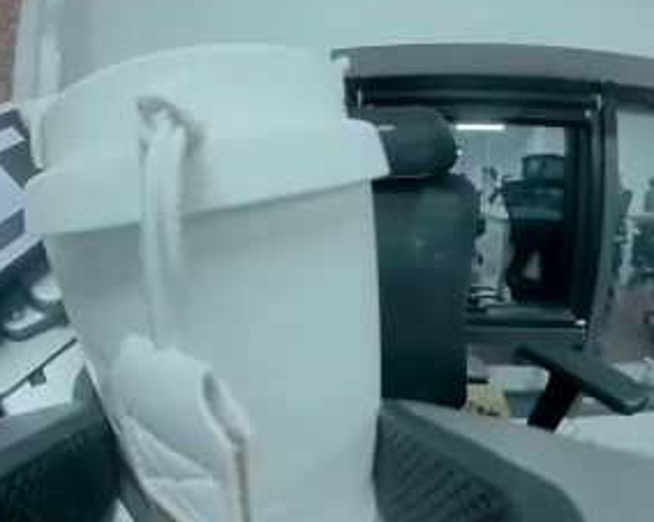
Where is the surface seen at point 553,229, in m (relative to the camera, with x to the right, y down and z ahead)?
(0.831, -0.098, 1.208)

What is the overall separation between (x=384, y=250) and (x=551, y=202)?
840 mm

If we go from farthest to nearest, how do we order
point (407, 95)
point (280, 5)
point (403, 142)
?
point (407, 95) > point (280, 5) > point (403, 142)

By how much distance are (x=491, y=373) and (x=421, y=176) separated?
108.8 cm

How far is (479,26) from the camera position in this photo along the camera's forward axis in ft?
2.743

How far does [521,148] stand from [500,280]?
474 mm

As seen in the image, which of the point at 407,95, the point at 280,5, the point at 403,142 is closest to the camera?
the point at 403,142

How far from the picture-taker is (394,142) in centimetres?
70.5

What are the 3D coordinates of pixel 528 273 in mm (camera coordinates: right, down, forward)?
(747, 56, 1257)

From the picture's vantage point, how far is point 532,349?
0.604m

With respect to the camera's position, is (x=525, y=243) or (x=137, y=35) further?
(x=525, y=243)

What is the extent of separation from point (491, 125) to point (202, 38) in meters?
1.028

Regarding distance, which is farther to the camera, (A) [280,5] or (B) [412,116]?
(A) [280,5]

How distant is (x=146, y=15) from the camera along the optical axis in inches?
37.08

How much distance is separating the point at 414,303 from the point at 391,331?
0.250 feet

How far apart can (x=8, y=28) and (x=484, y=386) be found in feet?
8.307

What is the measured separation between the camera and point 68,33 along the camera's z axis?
986 mm

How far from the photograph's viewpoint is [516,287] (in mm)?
1274

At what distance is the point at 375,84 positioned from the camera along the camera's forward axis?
1094 millimetres

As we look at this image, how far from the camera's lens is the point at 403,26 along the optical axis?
86.4 cm

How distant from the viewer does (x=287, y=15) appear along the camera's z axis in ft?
2.935

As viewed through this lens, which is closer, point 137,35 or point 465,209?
point 465,209

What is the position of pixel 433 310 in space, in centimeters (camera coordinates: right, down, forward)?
(23.1, 10.8, 76.2)
